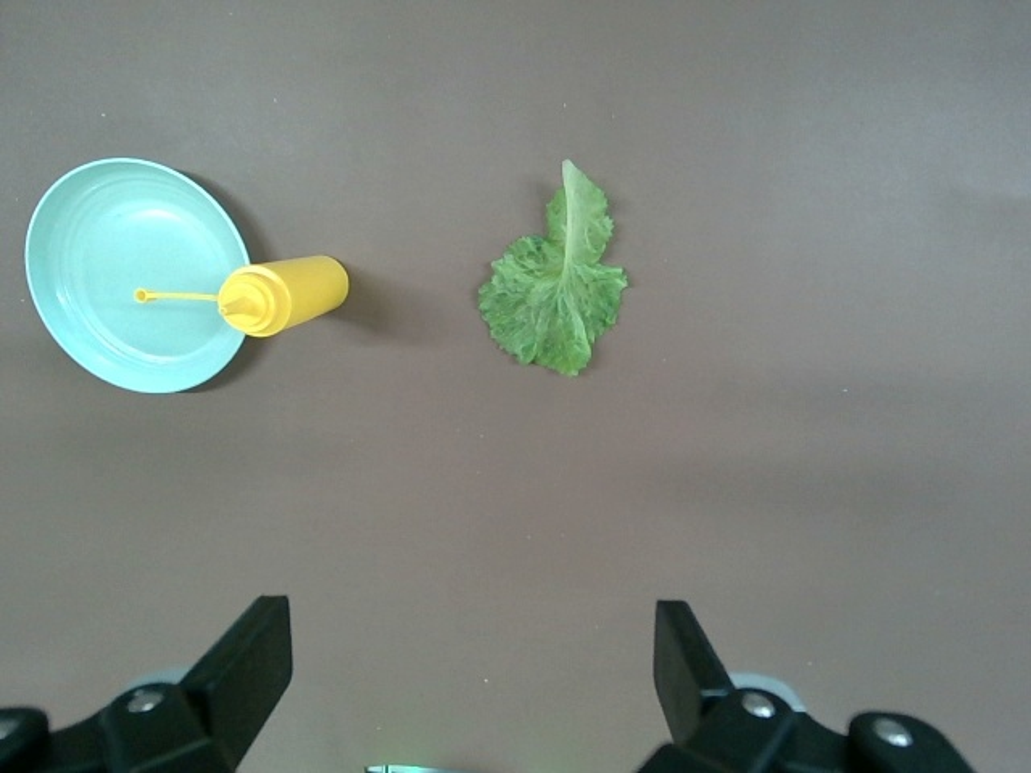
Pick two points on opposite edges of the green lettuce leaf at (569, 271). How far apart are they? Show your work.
Real span ~ 14.1 cm
Edges: (511, 353), (608, 217)
Span in pixels = sqrt((608 - 511)**2 + (353 - 217)**2) = 167 px
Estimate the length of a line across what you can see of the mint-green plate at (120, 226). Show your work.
Real span ~ 19.8 cm
Edges: (126, 389), (145, 161)
Span in pixels = sqrt((145 - 126)**2 + (389 - 161)**2) = 229 px
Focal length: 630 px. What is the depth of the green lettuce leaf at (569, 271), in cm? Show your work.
Depth = focal length * real span / span in pixels = 630 * 14.1 / 167 = 53.2 cm
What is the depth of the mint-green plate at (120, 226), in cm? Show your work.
Depth = focal length * real span / span in pixels = 630 * 19.8 / 229 = 54.5 cm
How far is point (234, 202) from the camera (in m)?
0.53
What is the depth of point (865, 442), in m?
0.56
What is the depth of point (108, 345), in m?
0.56
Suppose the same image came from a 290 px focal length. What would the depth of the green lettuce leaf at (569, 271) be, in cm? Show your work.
Depth = focal length * real span / span in pixels = 290 * 14.1 / 167 = 24.5 cm
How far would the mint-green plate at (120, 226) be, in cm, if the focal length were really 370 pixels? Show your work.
Depth = focal length * real span / span in pixels = 370 * 19.8 / 229 = 32.0 cm
